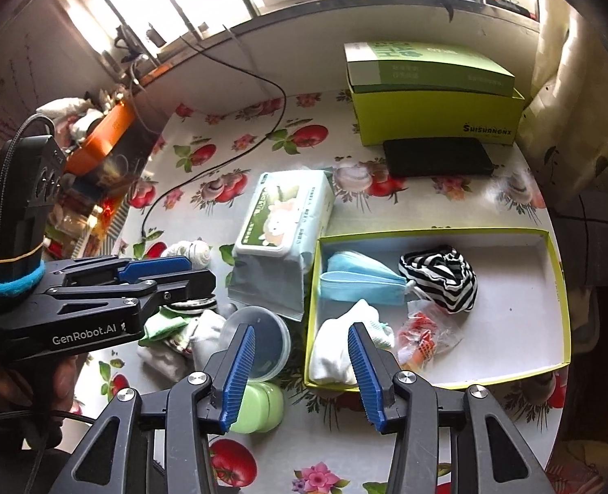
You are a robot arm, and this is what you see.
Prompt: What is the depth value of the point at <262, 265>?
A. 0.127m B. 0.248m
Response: B

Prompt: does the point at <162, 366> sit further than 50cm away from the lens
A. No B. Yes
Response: A

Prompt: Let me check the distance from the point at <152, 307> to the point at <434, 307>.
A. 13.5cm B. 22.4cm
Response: B

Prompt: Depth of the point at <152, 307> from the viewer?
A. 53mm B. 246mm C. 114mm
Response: C

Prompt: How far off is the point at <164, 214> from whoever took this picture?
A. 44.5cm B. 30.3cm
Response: A

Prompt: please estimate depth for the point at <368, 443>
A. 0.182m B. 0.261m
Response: A

